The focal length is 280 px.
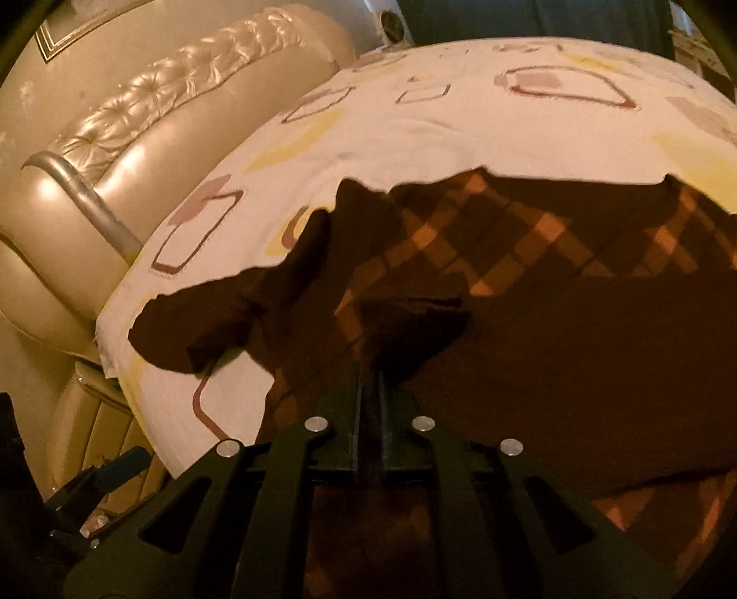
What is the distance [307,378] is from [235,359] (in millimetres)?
87

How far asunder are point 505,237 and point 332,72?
139.4 cm

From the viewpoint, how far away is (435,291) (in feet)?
0.550

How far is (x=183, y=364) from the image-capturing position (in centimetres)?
23.8

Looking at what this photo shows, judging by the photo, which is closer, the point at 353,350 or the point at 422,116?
the point at 353,350

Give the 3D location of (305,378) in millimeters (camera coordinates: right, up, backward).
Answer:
(-39, -49, -167)

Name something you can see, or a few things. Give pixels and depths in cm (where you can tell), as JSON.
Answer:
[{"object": "sleeve", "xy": [409, 322], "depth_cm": 13.3}, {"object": "headboard", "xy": [152, 106]}]

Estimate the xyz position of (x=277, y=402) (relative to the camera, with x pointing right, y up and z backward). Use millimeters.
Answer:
(-57, -65, -163)

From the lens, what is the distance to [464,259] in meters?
0.174

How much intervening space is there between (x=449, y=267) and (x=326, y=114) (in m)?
0.604

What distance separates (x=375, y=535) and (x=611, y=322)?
0.159 m

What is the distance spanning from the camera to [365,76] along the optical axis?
0.786m

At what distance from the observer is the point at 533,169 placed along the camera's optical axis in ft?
0.666

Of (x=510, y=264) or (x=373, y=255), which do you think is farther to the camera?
(x=373, y=255)

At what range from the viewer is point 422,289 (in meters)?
0.172

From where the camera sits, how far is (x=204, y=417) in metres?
0.191

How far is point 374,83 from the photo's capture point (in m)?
0.645

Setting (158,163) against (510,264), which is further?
(158,163)
